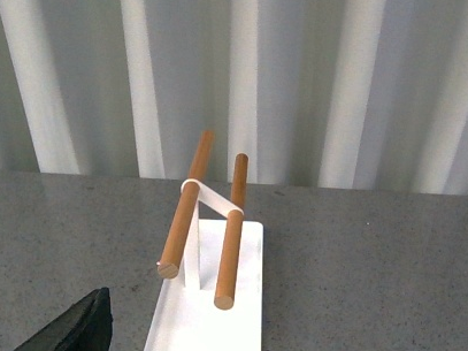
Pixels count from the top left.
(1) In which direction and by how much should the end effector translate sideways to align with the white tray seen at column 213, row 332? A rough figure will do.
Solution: 2 in to the left
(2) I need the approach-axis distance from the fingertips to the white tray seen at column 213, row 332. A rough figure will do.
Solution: Roughly 10 in
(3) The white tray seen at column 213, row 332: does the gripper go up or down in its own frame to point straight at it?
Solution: Down
